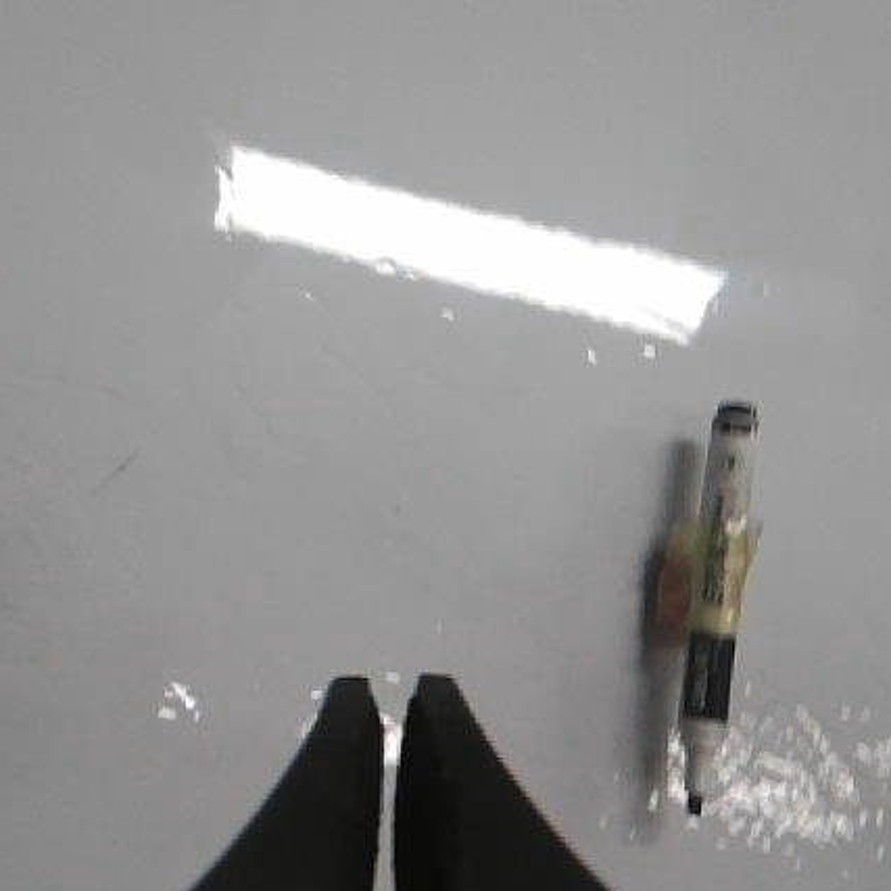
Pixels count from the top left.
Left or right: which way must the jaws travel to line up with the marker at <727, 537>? right
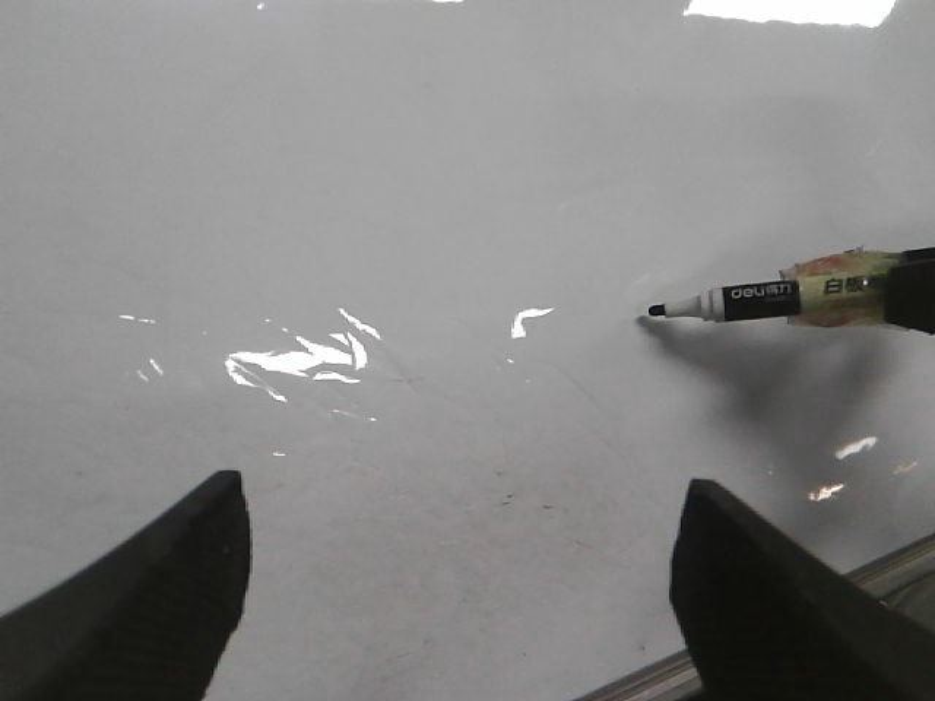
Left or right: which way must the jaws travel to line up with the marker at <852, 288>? right
